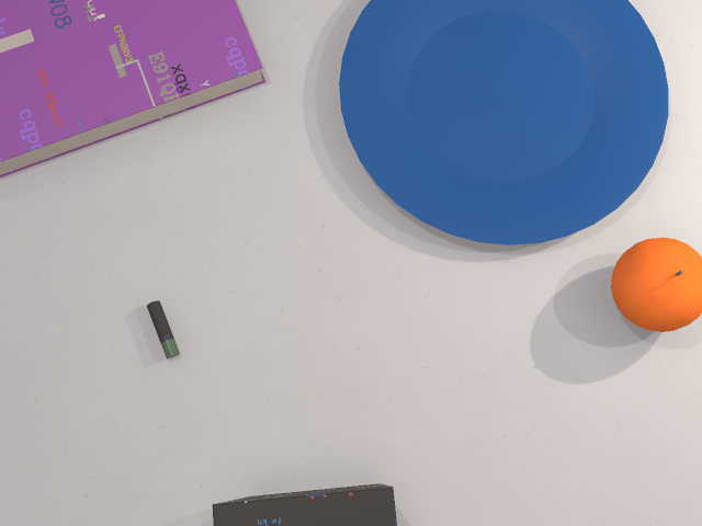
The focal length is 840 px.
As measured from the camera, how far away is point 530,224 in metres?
0.646

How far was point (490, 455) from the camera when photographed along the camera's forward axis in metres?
0.618

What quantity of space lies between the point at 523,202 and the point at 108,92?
338mm

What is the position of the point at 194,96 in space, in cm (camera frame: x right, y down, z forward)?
(-12.5, -13.3, 67.1)

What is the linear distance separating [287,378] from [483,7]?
34.8 cm

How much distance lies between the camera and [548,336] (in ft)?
2.098

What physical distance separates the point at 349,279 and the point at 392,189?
0.078m

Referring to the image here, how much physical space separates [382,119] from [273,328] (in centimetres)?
18.7

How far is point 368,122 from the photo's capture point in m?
0.667

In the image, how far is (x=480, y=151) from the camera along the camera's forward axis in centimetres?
67.2

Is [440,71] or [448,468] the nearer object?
[448,468]

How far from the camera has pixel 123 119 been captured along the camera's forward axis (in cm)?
66.2

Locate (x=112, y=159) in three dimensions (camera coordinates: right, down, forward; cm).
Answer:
(-19.2, -8.3, 67.4)

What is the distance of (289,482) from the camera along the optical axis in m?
0.612

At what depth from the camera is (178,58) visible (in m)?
0.668

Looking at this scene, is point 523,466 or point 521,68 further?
point 521,68
